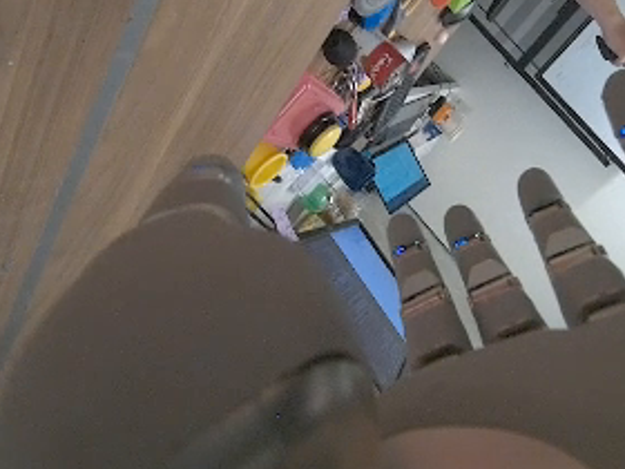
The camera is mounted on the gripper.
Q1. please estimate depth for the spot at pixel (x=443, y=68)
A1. I'd say 2.17 m.

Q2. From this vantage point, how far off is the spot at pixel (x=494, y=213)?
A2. About 2.23 m from the camera.

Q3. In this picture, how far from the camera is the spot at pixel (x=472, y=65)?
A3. It's 2.10 m away.

